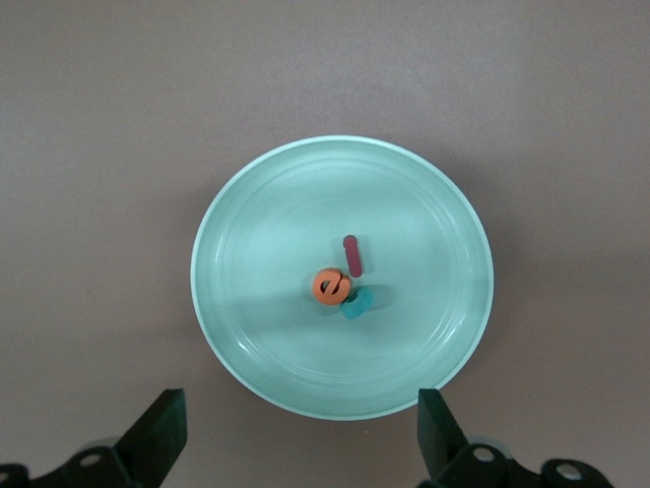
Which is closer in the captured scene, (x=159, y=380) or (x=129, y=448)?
(x=129, y=448)

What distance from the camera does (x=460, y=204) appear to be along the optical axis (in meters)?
0.239

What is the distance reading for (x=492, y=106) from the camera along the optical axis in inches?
9.65

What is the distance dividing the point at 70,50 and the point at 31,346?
22.6 cm

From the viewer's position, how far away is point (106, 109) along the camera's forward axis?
0.260m

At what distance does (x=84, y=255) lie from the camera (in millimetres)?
289

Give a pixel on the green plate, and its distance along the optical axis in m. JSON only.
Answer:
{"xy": [235, 225], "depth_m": 0.263}

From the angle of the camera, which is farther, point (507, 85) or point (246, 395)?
point (246, 395)

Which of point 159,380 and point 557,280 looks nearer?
point 557,280

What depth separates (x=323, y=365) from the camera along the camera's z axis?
29.2 cm

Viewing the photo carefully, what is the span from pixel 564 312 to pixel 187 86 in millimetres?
300

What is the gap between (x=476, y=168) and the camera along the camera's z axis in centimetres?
25.6

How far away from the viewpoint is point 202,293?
0.266 meters

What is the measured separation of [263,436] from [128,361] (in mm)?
124

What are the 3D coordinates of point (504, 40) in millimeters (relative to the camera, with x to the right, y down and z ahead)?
(106, -125, 235)

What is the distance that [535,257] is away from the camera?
26.9 cm

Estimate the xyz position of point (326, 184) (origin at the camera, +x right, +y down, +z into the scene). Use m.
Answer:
(-0.001, -0.042, 0.257)

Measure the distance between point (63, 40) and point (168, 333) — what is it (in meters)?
0.211
